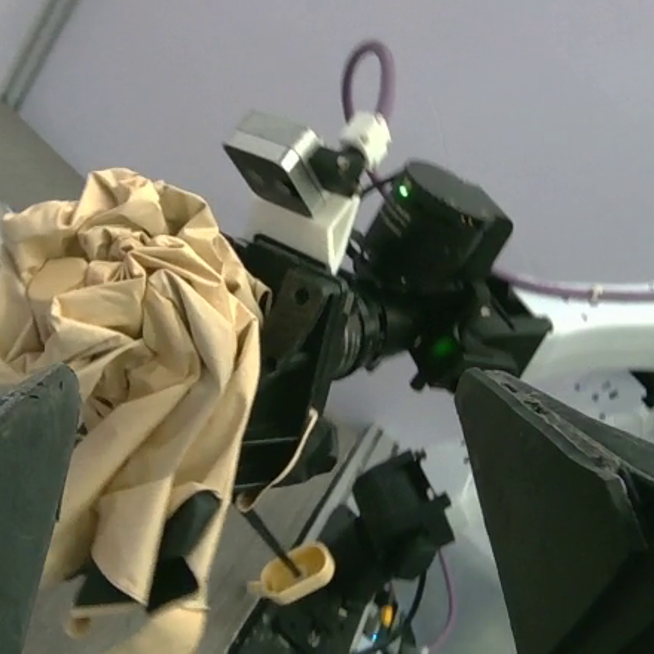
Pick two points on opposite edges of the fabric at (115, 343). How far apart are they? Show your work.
Physical span ≈ 15.0 cm
Edges: (63, 580), (152, 180)
Span in the image = √((152 - 63)² + (580 - 180)²) = 410 px
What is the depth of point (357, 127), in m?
0.28
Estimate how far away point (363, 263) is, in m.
0.36
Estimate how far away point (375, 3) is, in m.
0.77
